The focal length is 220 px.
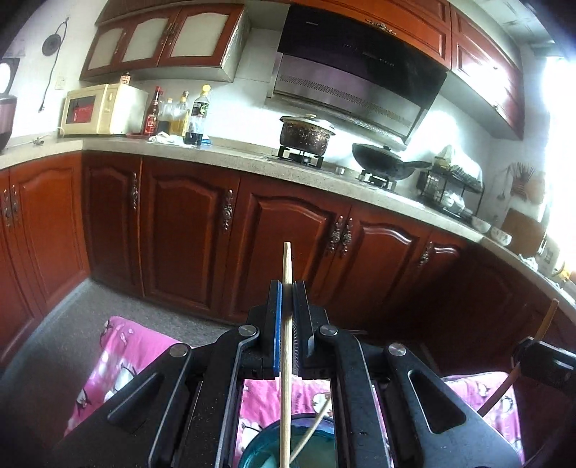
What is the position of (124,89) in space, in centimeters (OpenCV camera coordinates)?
(-82.4, -75.2, 72.1)

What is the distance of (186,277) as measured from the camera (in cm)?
87.2

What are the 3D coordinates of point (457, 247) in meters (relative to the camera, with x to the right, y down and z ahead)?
(0.838, 0.060, 0.837)

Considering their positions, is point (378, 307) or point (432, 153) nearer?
point (378, 307)

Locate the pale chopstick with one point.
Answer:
(287, 342)

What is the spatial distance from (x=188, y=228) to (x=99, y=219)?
48.2cm

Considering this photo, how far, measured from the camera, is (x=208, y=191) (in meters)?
0.734

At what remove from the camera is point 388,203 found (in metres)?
0.740

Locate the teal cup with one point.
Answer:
(308,448)

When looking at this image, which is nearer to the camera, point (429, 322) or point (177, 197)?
point (177, 197)

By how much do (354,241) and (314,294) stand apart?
282 millimetres

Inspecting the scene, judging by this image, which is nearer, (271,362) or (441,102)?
(271,362)

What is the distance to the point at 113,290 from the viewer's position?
0.907 meters

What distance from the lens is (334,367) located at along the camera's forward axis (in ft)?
0.211

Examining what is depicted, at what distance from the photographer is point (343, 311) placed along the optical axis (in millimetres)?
944

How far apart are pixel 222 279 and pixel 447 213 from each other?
128.2 centimetres

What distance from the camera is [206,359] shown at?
67 millimetres

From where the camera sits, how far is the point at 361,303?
0.929 m

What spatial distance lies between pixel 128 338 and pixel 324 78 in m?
1.282
